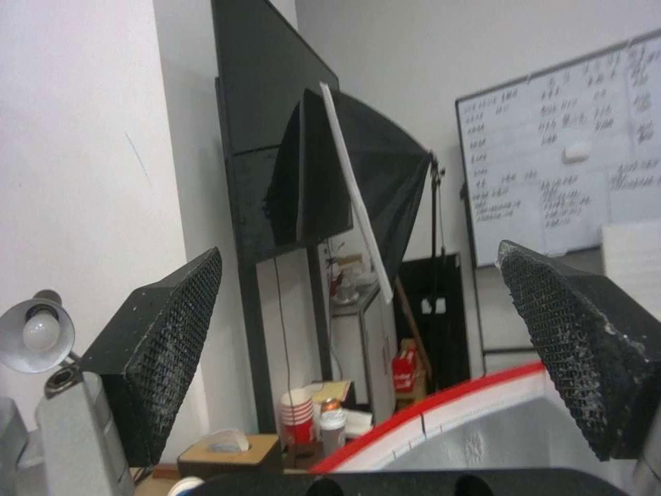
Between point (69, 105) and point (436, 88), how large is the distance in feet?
6.991

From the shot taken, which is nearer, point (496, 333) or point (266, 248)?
point (266, 248)

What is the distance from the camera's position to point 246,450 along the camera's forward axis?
0.750 meters

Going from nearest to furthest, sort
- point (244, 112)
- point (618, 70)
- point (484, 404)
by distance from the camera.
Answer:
point (484, 404) < point (244, 112) < point (618, 70)

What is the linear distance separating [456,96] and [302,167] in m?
1.667

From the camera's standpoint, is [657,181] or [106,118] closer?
[106,118]

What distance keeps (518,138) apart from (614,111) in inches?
19.63

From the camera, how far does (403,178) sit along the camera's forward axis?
4.417 ft

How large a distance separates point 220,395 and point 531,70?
7.696 feet

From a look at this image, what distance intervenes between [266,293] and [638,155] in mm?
2225

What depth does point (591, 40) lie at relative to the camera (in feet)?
6.648

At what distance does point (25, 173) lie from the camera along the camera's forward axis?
962 mm

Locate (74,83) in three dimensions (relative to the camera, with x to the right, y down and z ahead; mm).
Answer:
(-692, -340, 899)

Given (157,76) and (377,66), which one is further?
(377,66)

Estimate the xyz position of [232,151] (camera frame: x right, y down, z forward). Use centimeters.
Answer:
(-22.3, -17.0, 76.6)

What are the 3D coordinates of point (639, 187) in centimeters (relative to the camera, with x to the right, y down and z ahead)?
(183.4, -28.7, 196.0)

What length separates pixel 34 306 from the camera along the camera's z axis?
697mm

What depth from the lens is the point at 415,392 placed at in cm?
200.6

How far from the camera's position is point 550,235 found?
2.171m

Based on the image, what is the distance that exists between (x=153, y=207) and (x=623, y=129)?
96.11 inches

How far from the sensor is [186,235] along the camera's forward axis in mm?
861

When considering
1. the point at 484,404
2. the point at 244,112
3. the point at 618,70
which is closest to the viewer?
the point at 484,404

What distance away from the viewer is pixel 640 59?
1.823 metres
